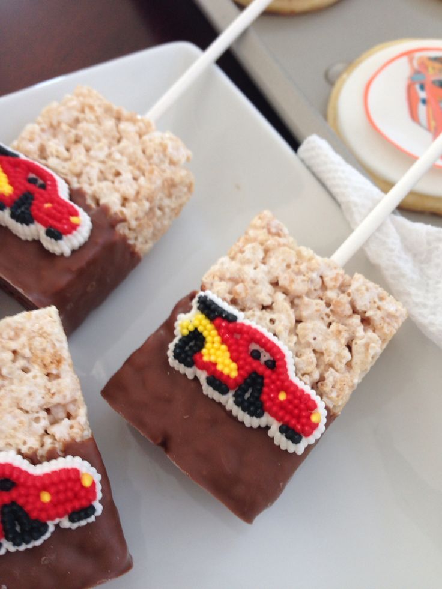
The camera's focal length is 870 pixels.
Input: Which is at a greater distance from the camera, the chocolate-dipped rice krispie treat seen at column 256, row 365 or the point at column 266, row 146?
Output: point at column 266, row 146
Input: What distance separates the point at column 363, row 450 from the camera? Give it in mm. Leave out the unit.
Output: 224
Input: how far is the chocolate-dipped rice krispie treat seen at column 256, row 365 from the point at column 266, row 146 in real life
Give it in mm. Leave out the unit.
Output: 81
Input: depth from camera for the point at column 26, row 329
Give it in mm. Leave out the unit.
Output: 198
